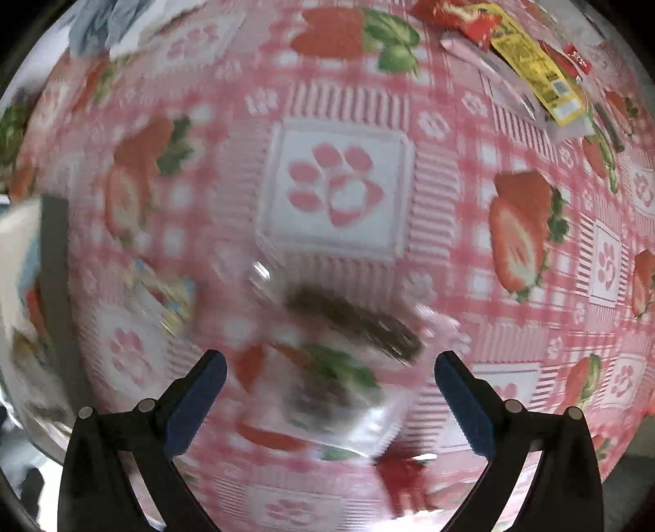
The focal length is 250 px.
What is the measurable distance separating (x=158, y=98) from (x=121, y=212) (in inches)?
3.03

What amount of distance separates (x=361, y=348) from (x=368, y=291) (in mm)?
27

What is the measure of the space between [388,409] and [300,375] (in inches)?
1.93

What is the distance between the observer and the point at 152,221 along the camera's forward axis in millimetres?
109

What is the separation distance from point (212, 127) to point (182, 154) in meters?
0.02

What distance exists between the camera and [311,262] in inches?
4.36

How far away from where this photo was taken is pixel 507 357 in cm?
11.3

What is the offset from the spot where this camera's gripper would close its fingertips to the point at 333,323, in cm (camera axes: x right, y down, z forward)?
(0.1, -1.7, -1.6)

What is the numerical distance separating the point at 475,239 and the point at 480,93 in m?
0.09

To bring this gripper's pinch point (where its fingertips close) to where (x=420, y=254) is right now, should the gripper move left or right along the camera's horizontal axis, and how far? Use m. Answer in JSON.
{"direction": "right", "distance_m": 0.040}

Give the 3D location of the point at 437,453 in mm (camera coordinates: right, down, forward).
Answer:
(67, 108, 119)

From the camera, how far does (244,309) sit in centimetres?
11.3

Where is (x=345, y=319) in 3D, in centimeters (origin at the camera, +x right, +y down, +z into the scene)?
(0.7, 1.8, 11.3)

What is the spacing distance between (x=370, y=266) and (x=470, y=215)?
57mm

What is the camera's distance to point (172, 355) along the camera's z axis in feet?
0.38

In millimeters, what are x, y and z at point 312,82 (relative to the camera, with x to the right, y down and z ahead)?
(-9, -101, 101)

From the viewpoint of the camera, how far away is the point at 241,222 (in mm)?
108

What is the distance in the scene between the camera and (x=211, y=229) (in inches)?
4.28

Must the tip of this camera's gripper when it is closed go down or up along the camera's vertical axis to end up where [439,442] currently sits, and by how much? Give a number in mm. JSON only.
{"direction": "down", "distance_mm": 60}

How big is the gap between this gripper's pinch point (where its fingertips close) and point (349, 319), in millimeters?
26

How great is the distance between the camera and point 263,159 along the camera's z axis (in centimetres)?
10.5

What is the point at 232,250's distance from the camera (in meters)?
0.11
